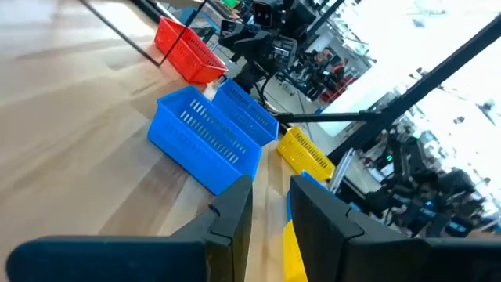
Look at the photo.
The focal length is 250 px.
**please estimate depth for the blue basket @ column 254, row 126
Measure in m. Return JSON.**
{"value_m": 0.504}

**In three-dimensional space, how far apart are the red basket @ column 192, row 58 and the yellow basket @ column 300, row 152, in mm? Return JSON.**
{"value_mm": 336}

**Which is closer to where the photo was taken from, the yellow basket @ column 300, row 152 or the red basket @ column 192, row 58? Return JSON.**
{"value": "red basket"}

